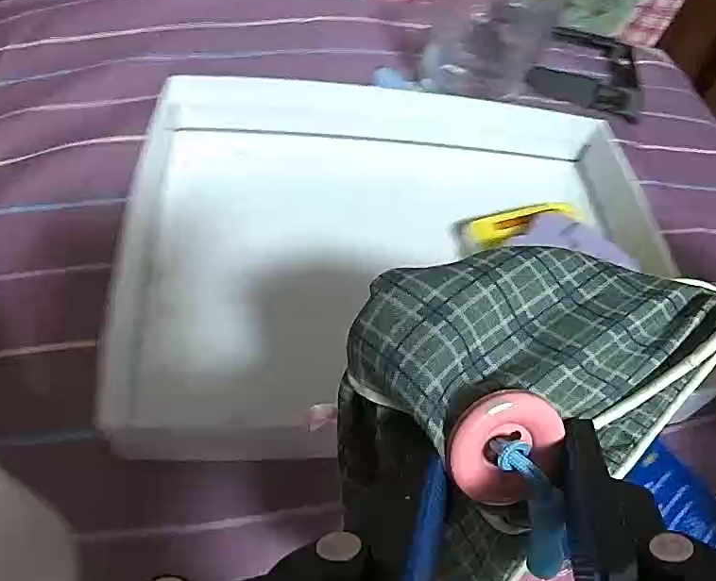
If you measured from the camera, would point (520, 327) or point (396, 4) be closer?
=> Point (520, 327)
When you look at this picture and think about how far things are from the camera, which would you say is nearer, the grey plaid cloth pouch at (526, 324) or the white tray at (204, 258)?
=> The grey plaid cloth pouch
So how far is the grey plaid cloth pouch at (526, 324) from the white tray at (204, 258)?
=> About 193 mm
How far would I have to move to get from point (520, 327) to point (400, 60) in a straight line?
=> About 332 mm
Tell me how far into the scene point (19, 479) sits, measured from the camera.
=> About 211 mm
Quick one: point (400, 60) or point (438, 152), which is farther out from the camera?
=> Point (400, 60)
distance from camera to point (87, 197)?
=> About 296 mm
